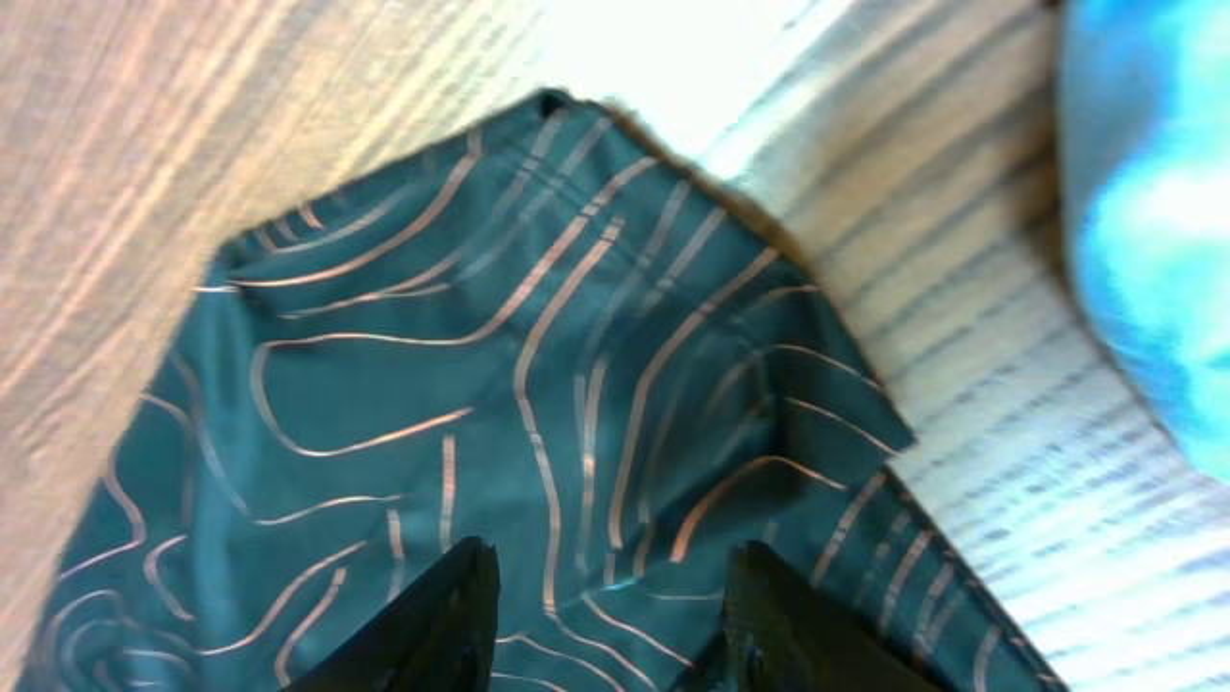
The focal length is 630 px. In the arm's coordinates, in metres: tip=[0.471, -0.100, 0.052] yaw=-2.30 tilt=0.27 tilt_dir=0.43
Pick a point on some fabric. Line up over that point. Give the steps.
Fabric: at (506, 354)
Going straight down, the gripper lands at: (666, 423)
Gap right in the image: about -0.040 m
Gap up in the image: about 0.012 m
Image right, in the arm's axes = (cos(yaw), sin(yaw)) = (cos(-2.30), sin(-2.30)) = (-0.666, -0.746)
Image up, in the arm's axes = (-sin(yaw), cos(yaw)) = (0.746, -0.666)
Move = gap right * image right + gap up * image up = -0.040 * (-0.666, -0.746) + 0.012 * (0.746, -0.666) = (0.036, 0.022) m
New position = tip + move = (0.471, -0.100) + (0.036, 0.022) = (0.507, -0.078) m
Length of the move = sqrt(0.036^2 + 0.022^2) = 0.042 m
Lined up before the move (within 0.02 m)? 0.042 >= 0.02, so no
